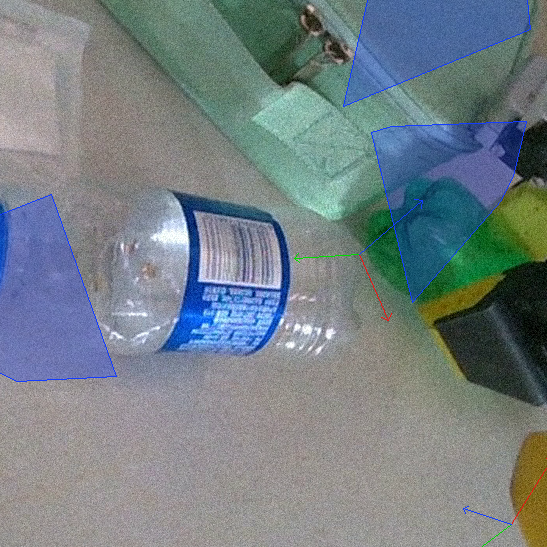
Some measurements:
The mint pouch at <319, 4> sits 0.200 m from the gripper's fingertips.
